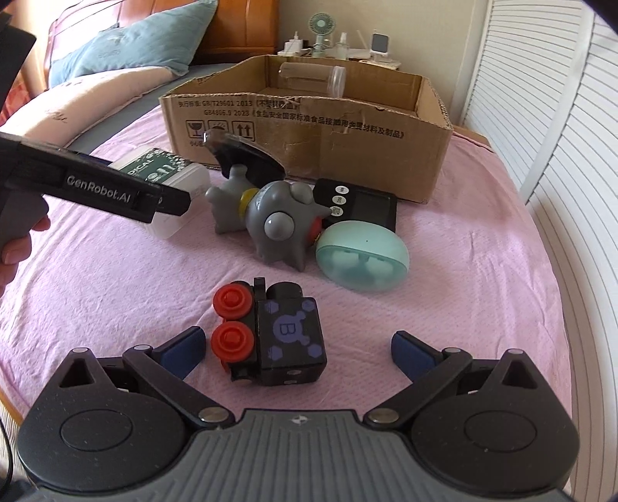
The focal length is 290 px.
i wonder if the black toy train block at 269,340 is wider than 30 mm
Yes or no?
yes
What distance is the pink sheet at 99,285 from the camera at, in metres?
The pink sheet at 99,285 sits about 0.170 m away.
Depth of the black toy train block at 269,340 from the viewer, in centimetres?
Approximately 12.3 cm.
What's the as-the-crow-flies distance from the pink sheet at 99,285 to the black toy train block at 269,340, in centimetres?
They're about 14.0 cm apart.
